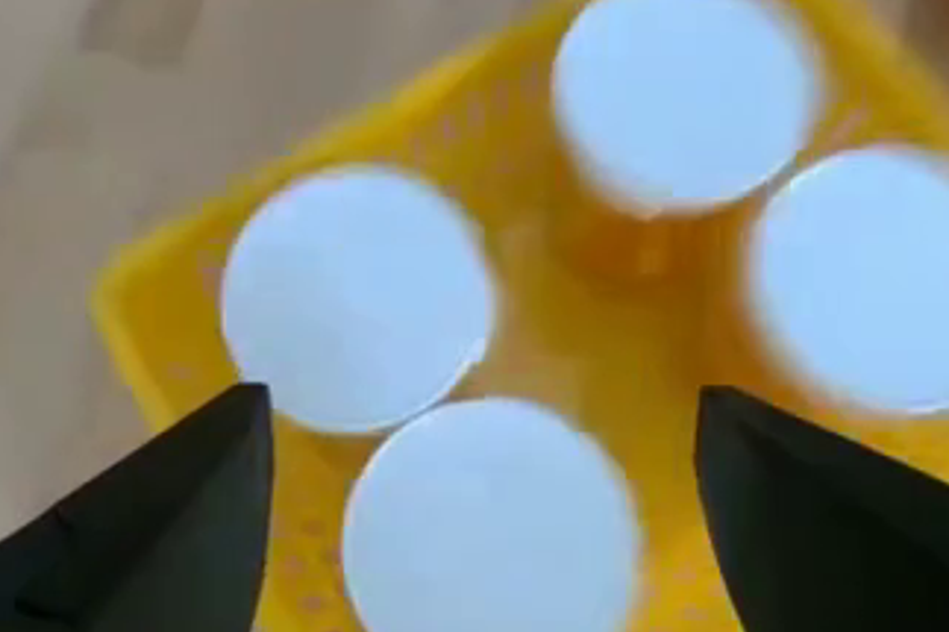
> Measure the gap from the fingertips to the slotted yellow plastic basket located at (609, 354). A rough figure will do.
11 centimeters.
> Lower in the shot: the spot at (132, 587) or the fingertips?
The spot at (132, 587).
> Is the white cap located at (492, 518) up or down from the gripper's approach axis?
Down.
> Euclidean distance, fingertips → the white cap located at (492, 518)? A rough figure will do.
4 centimeters.
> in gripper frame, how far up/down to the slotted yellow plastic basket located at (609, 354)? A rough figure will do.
4 centimeters down.
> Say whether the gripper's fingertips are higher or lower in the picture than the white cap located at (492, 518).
Higher.
